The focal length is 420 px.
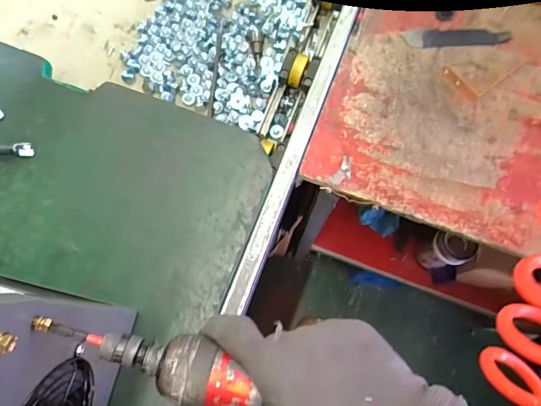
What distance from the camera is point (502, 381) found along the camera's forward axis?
10.16 inches

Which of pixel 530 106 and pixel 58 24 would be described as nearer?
pixel 530 106

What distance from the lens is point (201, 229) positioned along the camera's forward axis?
1.641ft

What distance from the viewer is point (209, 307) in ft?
1.572

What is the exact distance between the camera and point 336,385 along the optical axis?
20.9cm

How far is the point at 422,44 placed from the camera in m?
0.593

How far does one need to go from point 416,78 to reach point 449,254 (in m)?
0.440

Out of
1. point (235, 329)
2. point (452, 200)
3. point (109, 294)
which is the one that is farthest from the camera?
point (452, 200)

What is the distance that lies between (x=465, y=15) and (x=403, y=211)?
0.299m

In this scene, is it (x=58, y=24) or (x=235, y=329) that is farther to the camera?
(x=58, y=24)

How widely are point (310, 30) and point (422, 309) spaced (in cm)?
90.4

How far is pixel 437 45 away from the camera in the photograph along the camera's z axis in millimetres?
592

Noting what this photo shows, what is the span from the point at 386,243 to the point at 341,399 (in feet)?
2.808

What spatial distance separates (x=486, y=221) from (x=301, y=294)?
2.607 feet

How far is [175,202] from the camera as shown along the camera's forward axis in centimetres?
50.3

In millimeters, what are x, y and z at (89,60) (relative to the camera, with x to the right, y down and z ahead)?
(-289, -228, 667)

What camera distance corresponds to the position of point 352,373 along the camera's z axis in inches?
8.53

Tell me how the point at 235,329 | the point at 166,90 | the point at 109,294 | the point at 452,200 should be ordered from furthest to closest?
the point at 166,90 → the point at 452,200 → the point at 109,294 → the point at 235,329

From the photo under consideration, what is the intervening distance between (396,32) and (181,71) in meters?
0.327

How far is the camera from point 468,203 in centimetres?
53.6

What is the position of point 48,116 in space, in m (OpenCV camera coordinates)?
(-0.290, -0.113, 0.546)

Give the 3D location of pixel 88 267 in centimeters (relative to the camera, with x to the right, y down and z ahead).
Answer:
(-21.3, 7.5, 49.0)
